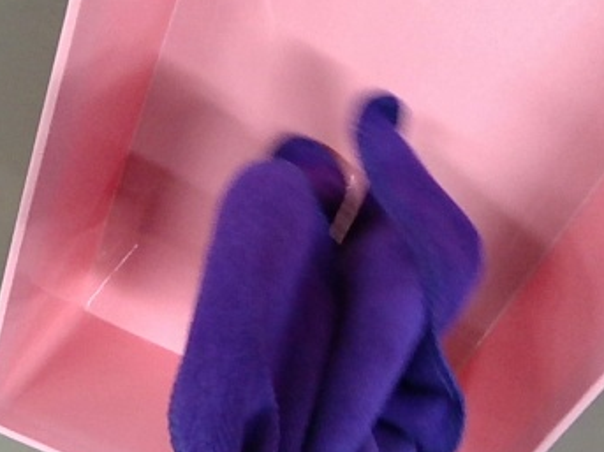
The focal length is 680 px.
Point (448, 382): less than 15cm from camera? no
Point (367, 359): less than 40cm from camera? yes
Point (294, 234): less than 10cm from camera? no
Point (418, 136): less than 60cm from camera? yes
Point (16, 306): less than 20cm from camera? no
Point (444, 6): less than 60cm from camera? yes
